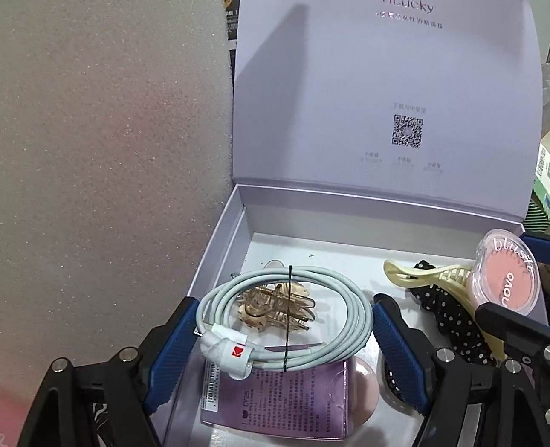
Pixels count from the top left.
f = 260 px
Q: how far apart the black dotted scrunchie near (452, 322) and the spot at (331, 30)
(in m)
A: 0.202
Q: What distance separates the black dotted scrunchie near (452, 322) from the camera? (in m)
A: 0.133
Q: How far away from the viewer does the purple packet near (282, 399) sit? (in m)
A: 0.108
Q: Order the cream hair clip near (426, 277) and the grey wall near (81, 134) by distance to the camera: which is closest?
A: grey wall
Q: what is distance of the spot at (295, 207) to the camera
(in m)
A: 0.183
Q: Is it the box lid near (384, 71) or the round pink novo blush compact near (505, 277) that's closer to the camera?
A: round pink novo blush compact
